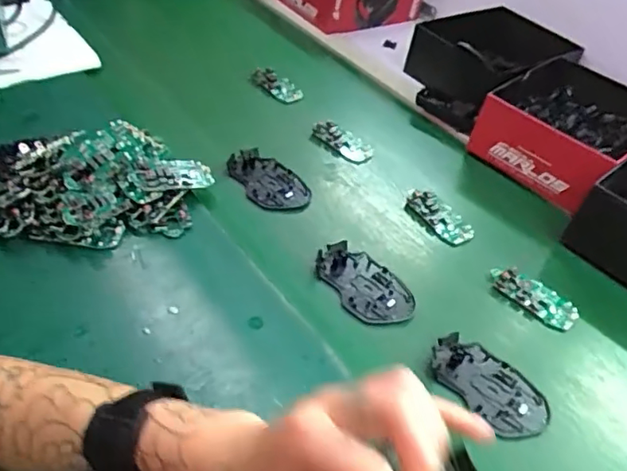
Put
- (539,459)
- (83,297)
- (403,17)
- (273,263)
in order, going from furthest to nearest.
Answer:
(403,17), (273,263), (83,297), (539,459)

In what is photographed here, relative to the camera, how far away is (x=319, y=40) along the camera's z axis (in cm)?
105.0

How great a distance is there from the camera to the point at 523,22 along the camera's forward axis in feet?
3.179

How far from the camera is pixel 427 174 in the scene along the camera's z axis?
0.752m

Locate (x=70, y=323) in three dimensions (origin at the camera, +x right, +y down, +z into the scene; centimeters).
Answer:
(-23.0, 8.3, 53.1)

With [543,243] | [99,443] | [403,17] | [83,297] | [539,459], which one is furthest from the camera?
[403,17]

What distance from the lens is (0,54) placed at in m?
0.809

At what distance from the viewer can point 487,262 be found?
0.654m

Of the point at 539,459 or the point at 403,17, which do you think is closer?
the point at 539,459

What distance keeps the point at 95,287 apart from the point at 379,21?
2.578ft

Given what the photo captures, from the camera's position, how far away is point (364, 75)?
0.940 metres

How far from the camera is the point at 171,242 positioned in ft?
2.017

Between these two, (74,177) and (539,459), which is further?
(74,177)

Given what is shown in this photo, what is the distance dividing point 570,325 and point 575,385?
77mm

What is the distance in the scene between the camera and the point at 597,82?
86.9 cm

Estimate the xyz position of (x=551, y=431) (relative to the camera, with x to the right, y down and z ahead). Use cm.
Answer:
(21.5, 17.8, 50.8)

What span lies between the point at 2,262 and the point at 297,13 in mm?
736

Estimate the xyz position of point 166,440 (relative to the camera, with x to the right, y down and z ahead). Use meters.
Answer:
(-0.085, 0.119, 0.325)

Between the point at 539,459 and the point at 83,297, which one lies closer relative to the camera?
the point at 539,459

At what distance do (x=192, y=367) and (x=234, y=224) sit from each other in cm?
19.9

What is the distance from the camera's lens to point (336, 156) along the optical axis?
0.780 metres

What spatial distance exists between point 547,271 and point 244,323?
362mm

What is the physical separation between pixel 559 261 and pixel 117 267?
0.508 metres
